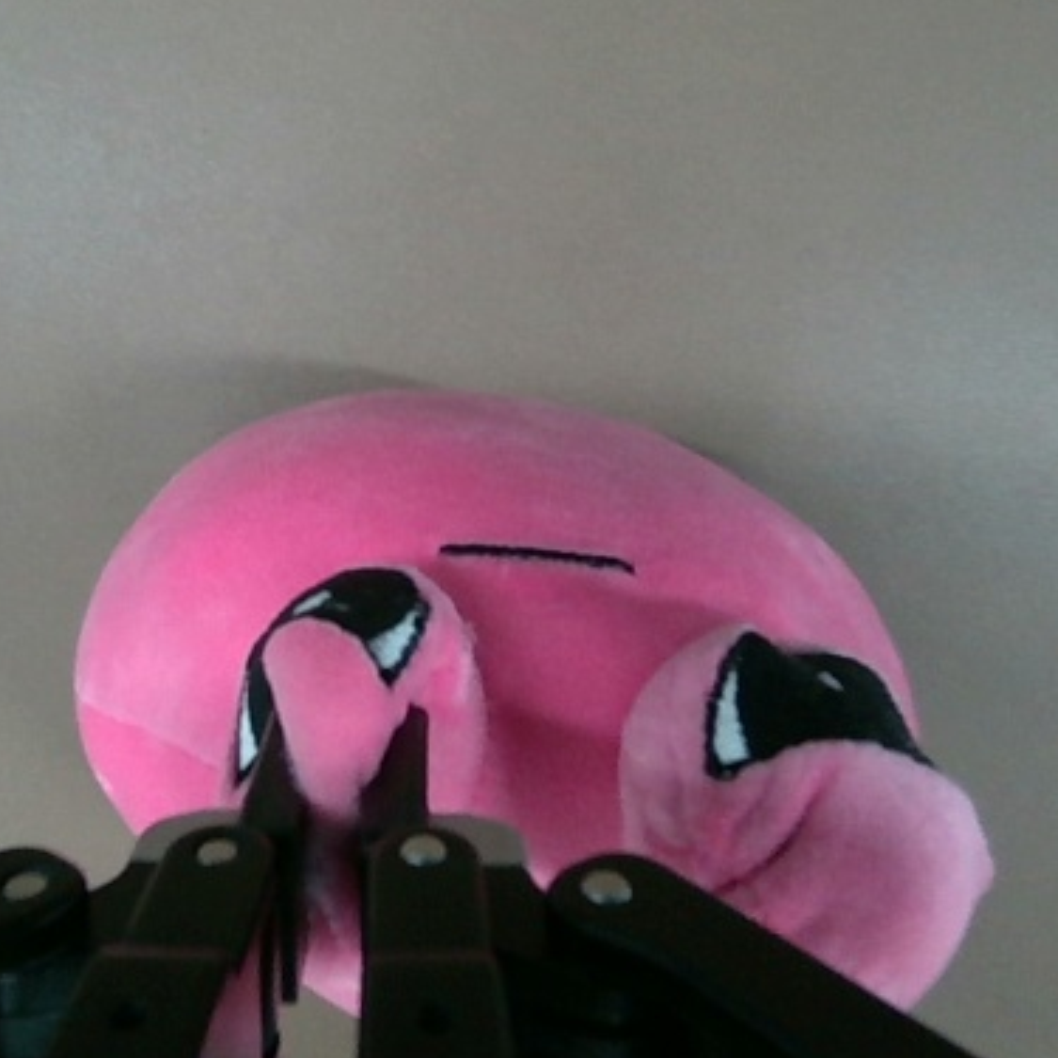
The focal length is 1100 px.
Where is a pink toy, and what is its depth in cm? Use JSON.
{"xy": [647, 667], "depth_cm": 18.2}
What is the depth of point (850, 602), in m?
0.238
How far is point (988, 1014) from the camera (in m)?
0.341
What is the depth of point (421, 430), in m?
0.212
